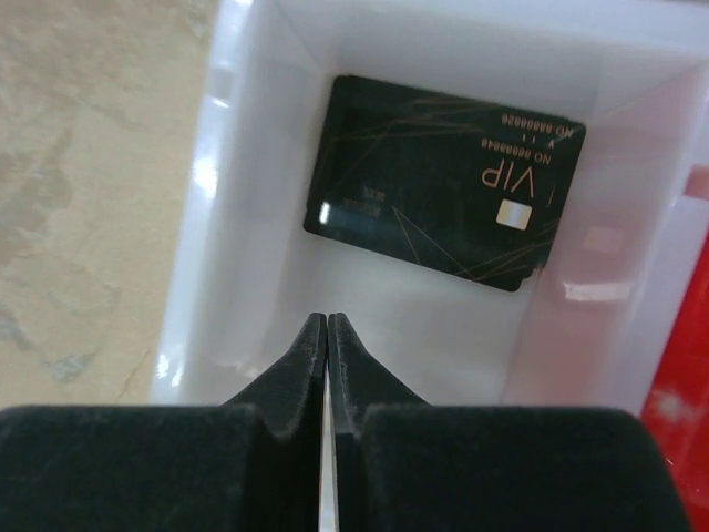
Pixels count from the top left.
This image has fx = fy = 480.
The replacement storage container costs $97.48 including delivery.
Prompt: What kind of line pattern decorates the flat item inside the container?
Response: Thin, straight, crossing gold-coloured lines

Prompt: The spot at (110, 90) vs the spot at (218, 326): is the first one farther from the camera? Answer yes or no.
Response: Yes

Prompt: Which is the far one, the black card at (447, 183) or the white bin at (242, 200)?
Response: The black card

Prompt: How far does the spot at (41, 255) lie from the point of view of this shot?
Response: Roughly 21.4 cm

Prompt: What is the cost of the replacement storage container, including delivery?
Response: $97.48

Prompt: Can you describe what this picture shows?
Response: A dark VIP card lies in a white plastic bin on a beige, stone-like surface, with a black gripper in front and something red at the right edge.

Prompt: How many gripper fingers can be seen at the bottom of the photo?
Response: There are two gripper fingers.

